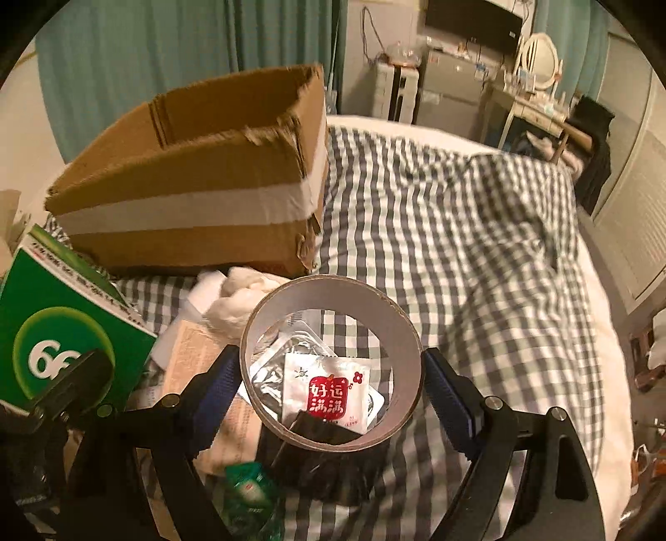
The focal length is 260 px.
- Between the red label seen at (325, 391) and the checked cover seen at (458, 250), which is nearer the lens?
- The red label
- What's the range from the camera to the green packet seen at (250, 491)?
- Roughly 0.102 meters
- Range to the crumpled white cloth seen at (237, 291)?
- Roughly 0.151 meters
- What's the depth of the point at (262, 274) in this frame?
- Roughly 0.172 meters
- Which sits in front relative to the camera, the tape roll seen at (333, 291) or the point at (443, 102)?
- The tape roll seen at (333, 291)
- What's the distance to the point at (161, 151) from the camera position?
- Roughly 0.114 meters
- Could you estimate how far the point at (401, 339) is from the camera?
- Roughly 0.121 meters
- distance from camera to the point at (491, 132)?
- Roughly 1.398 meters
